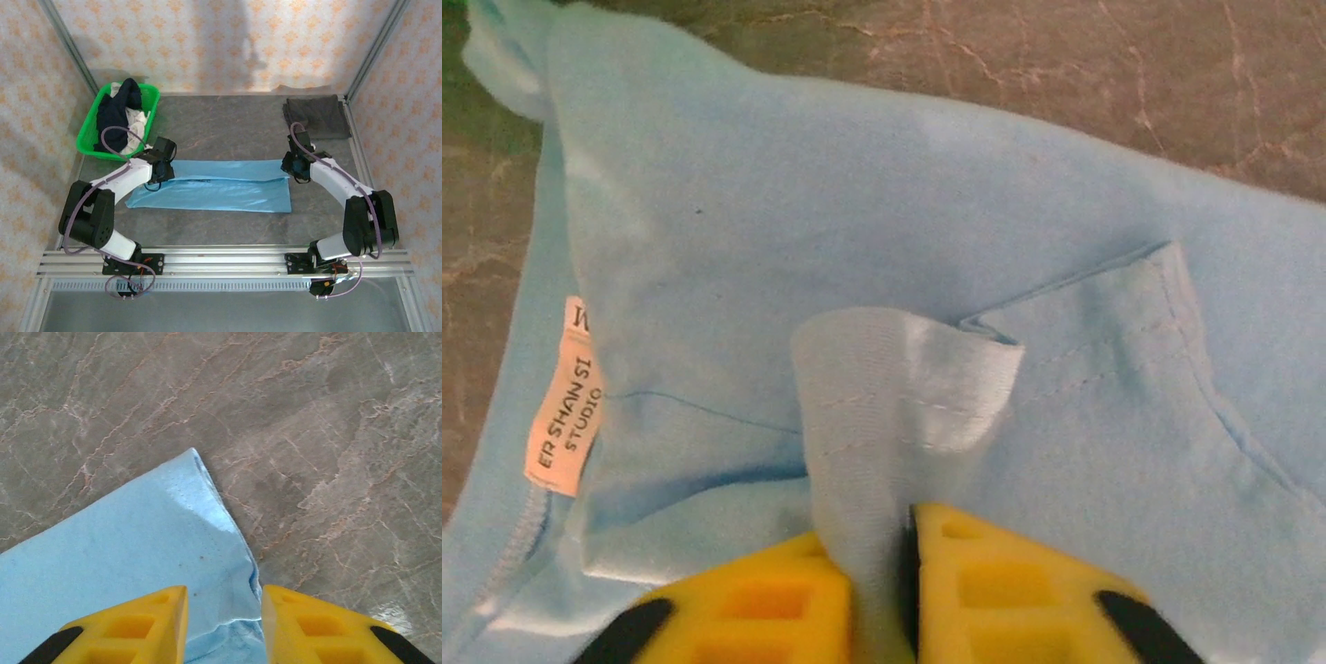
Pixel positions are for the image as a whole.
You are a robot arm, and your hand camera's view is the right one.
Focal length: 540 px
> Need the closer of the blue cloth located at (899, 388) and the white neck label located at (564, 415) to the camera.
The blue cloth.
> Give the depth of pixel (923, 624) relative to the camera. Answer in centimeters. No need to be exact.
6 centimetres.
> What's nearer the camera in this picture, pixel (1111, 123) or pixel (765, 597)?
Pixel (765, 597).
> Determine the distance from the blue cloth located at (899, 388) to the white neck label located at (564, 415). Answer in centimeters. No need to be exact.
8 centimetres.
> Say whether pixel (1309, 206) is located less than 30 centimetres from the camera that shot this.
Yes.
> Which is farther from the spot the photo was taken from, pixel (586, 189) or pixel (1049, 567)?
Pixel (586, 189).
